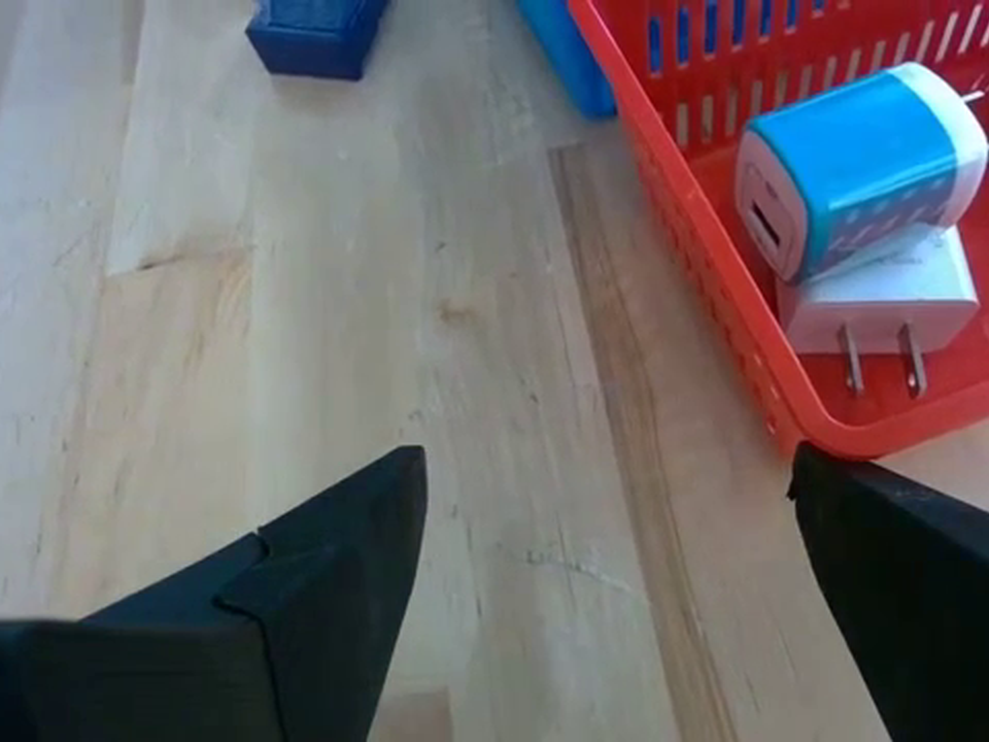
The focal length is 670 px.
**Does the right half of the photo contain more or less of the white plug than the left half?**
more

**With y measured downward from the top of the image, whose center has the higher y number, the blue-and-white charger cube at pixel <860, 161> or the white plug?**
the white plug

